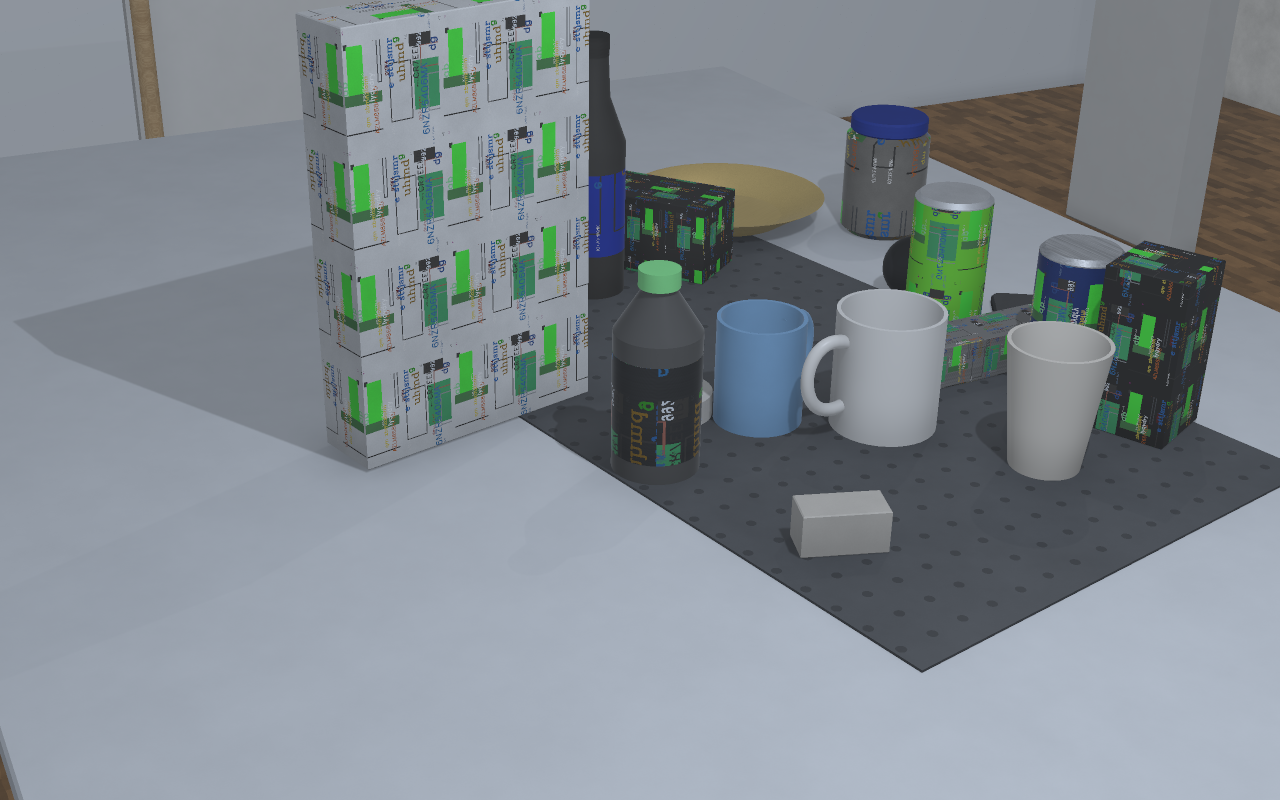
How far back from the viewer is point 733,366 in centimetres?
120.2

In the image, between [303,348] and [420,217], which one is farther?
[303,348]

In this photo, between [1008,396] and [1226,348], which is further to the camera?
[1226,348]

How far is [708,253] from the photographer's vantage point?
1.488 metres

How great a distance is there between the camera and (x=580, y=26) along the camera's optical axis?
3.777ft

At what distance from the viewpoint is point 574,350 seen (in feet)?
4.126

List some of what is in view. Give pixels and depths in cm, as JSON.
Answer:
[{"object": "cup", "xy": [1053, 395], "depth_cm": 112.9}]

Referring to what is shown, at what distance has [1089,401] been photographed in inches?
44.71

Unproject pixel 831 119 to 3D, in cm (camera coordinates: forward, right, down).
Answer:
(198.9, 23.4, -34.3)

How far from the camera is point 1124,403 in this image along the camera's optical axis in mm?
1218

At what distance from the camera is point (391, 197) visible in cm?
109.3

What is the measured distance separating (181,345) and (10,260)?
0.913 feet

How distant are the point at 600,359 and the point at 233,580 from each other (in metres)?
0.409

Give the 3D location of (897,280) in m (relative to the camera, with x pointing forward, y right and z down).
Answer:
(1.444, 0.229, -0.106)

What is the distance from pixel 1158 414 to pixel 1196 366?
5.2 cm

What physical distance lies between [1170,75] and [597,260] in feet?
8.028

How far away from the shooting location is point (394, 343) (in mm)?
1138

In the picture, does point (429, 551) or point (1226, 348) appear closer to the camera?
point (429, 551)
